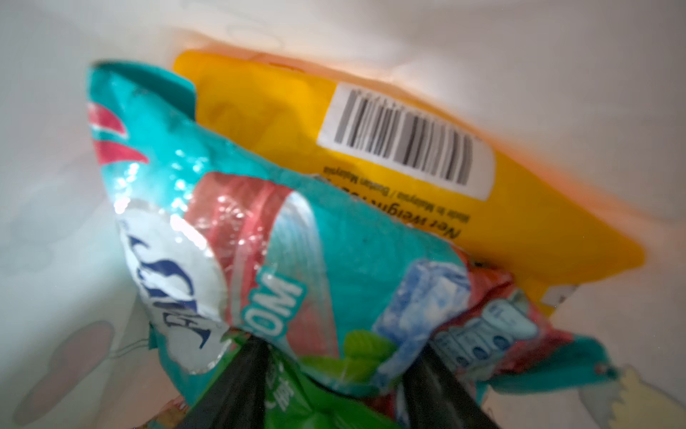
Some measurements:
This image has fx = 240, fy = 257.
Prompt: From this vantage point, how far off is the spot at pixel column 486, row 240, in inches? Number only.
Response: 2.5

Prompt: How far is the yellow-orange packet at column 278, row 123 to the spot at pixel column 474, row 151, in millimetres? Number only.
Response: 49

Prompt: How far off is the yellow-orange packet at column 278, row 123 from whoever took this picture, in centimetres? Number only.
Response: 5.8

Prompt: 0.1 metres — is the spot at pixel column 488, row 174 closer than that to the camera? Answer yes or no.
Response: yes

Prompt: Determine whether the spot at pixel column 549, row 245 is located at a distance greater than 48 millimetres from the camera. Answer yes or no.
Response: yes

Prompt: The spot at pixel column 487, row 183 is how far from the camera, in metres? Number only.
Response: 0.061

